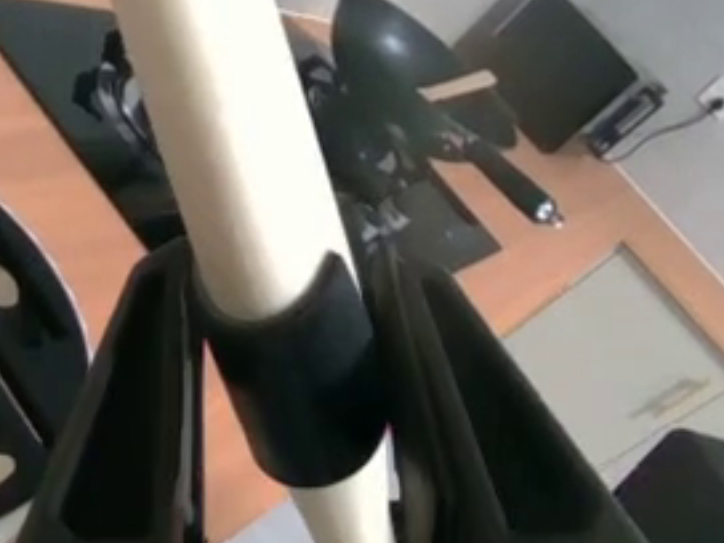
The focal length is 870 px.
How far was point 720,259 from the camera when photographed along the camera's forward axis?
6.397ft

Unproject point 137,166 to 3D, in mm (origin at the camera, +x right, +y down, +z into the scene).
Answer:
(-194, -91, 732)

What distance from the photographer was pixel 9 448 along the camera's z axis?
0.199 m

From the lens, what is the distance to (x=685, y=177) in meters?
1.951

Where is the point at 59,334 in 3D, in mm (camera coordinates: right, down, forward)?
(-88, 18, 242)

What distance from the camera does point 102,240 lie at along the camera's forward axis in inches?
24.92

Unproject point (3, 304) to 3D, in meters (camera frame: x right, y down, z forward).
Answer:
(-0.101, 0.009, 0.234)

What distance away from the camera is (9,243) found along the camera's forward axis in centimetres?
25.1

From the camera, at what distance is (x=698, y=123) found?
1.924 metres

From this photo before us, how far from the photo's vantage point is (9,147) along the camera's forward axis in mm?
622

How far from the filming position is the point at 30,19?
2.501 ft

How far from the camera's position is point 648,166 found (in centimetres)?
194.0
